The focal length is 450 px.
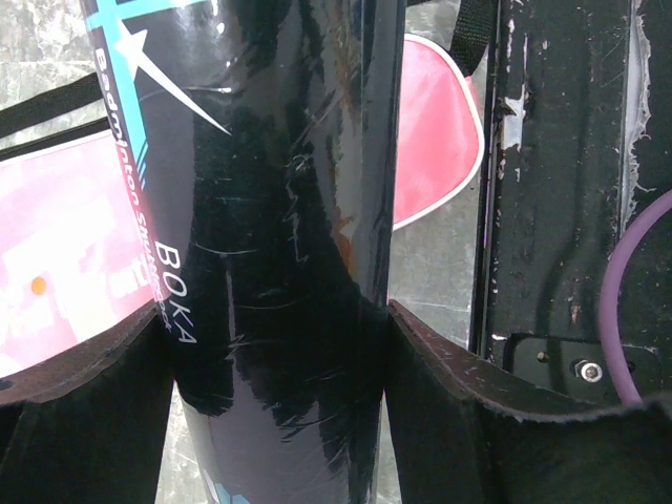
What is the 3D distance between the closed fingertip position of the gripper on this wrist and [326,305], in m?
0.053

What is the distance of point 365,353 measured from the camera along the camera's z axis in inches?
4.44

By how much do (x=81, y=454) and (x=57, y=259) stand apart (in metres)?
0.244

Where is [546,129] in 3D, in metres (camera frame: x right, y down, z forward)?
(0.116, -0.068, 0.260)

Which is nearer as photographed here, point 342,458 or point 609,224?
point 342,458

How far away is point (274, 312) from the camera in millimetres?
94

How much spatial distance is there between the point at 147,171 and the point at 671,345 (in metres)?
0.267

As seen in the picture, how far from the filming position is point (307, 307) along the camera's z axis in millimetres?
96

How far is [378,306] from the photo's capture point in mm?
112

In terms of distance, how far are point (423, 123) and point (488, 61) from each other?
6.1cm

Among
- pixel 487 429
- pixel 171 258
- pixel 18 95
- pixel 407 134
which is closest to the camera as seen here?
pixel 487 429

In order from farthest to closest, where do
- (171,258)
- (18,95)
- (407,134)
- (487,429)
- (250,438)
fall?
1. (18,95)
2. (407,134)
3. (250,438)
4. (171,258)
5. (487,429)

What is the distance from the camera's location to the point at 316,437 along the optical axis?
115mm

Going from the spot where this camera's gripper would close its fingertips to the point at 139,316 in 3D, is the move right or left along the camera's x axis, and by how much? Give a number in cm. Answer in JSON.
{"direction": "left", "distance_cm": 3.6}

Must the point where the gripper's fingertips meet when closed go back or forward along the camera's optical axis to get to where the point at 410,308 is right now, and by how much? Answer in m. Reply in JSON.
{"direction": "forward", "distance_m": 0.114}

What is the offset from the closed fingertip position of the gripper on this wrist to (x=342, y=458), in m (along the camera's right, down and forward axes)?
(0.019, 0.038, -0.025)

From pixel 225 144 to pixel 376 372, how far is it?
0.241 feet

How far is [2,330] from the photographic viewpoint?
27.6 cm

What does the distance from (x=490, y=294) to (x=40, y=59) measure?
33.7 cm

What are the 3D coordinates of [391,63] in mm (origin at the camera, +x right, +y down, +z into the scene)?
(10, -35, 86)

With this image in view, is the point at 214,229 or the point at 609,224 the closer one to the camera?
the point at 214,229

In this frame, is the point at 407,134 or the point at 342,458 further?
the point at 407,134

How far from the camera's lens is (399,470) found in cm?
12.0

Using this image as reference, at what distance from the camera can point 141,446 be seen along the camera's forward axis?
102 mm

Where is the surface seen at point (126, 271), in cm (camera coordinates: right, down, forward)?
(-12.8, 1.2, 26.8)

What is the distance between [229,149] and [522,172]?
8.71 inches

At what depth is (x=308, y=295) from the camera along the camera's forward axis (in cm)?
9.4
